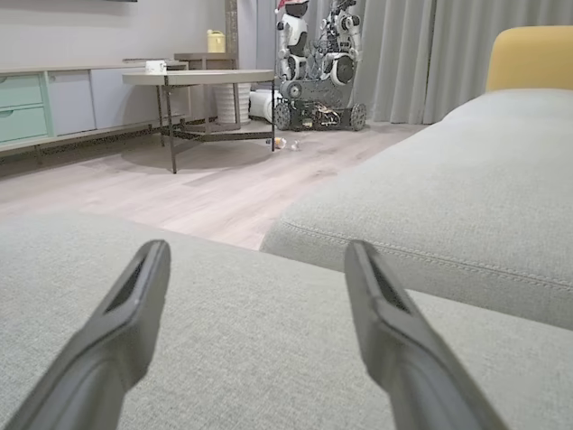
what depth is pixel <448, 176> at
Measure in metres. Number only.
0.659
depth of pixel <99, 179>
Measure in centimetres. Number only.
200.1
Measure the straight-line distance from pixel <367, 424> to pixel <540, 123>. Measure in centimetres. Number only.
122.6
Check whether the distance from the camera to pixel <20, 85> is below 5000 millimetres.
yep
